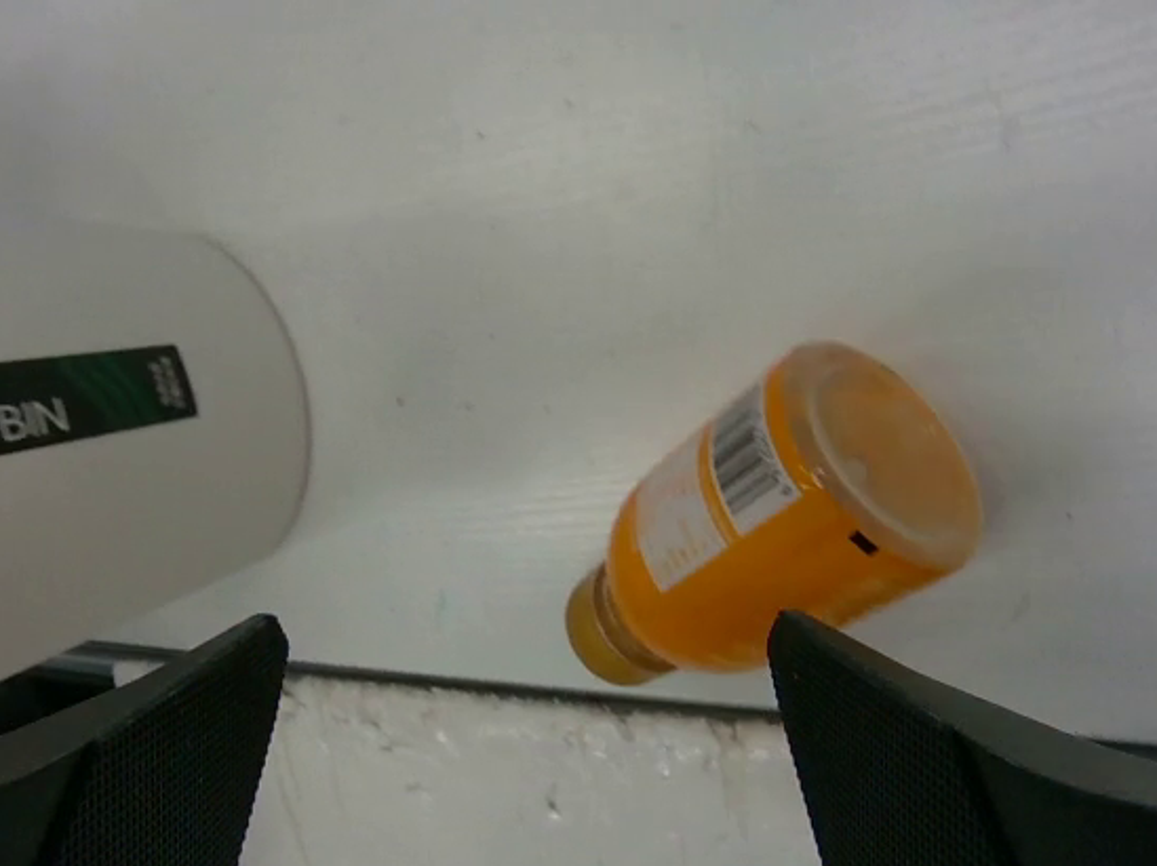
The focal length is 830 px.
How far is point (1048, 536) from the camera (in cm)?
21.5
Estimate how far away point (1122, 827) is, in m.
0.060
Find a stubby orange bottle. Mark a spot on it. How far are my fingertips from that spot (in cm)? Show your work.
Where the fingertips would meet: at (527, 618), depth ≈ 14.9 cm
Stubby orange bottle: at (782, 515), depth ≈ 17.8 cm
Forward = object depth - fingertip depth = 17.8 - 14.9 = 2.9 cm
Right of the fingertips ≈ 5.5 cm
Down from the fingertips ≈ -1.9 cm
Total distance = sqrt(forward^2 + right^2 + down^2) = sqrt(2.9^2 + 5.5^2 + (-1.9)^2) = 6.5 cm
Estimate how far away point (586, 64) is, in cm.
24.6
